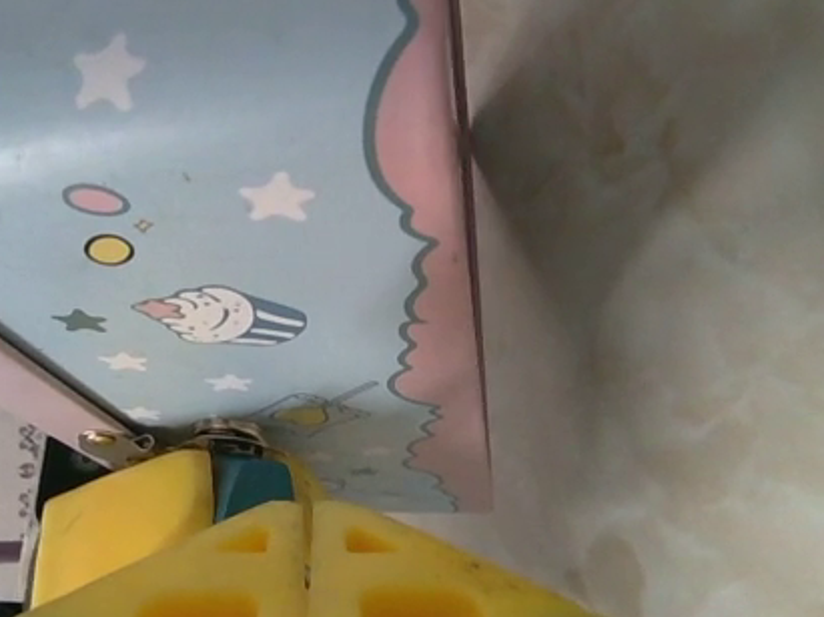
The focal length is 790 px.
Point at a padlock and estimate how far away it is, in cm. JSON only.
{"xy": [249, 461], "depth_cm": 12.1}
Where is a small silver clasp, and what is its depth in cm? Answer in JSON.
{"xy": [117, 443], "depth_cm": 12.7}
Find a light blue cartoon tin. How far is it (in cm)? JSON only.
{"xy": [169, 117], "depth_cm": 6.4}
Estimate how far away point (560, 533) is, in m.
0.214
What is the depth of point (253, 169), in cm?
6.7
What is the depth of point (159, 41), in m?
0.064
